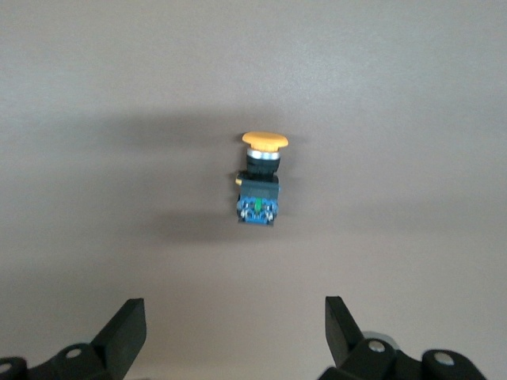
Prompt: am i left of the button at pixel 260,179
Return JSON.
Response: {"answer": true}

